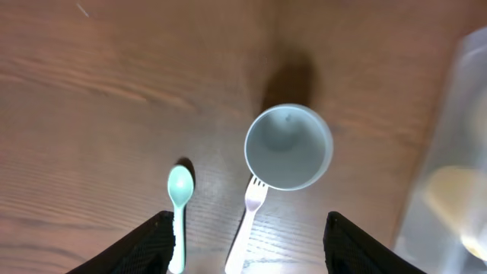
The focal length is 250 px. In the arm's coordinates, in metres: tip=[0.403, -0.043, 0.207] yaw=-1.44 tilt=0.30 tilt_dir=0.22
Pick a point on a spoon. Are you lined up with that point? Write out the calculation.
Spoon: pixel (179, 181)
Going straight down, the gripper lands at: (247, 153)
Error right in the image ≈ -0.087 m
Error up in the image ≈ -0.056 m
Image right, in the arm's axes = (cos(yaw), sin(yaw)) = (cos(-1.44), sin(-1.44)) = (0.130, -0.991)
Image up, in the arm's axes = (-sin(yaw), cos(yaw)) = (0.991, 0.130)
Move = error right × image right + error up × image up = -0.087 × (0.130, -0.991) + (-0.056) × (0.991, 0.130) = (-0.067, 0.079) m
New position = tip + move = (0.403, -0.043) + (-0.067, 0.079) = (0.336, 0.036) m
Length of the move = √((-0.067)² + 0.079²) = 0.104 m
Lined up (within 0.02 m)? 0.104 ≥ 0.02, so no
